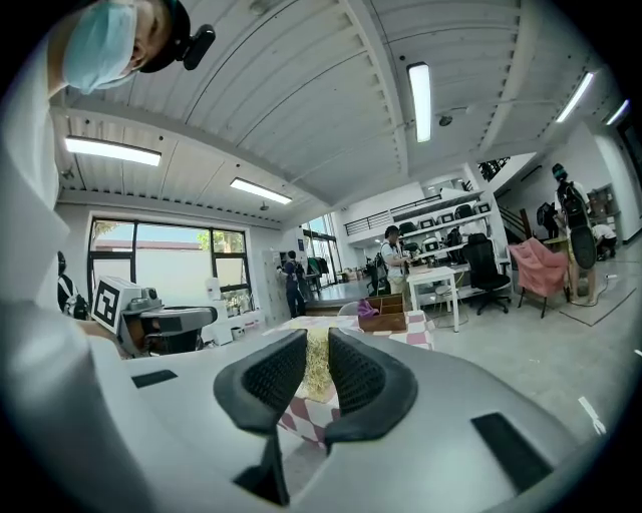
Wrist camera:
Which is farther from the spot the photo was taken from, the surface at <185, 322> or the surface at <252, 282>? the surface at <252, 282>
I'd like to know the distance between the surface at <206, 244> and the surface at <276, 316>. 7.9 feet
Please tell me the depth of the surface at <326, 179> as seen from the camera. 9.7 feet
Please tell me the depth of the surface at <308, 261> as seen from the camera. 18.0 feet
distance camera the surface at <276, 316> 11.5 feet
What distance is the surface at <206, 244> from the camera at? 10.0 feet
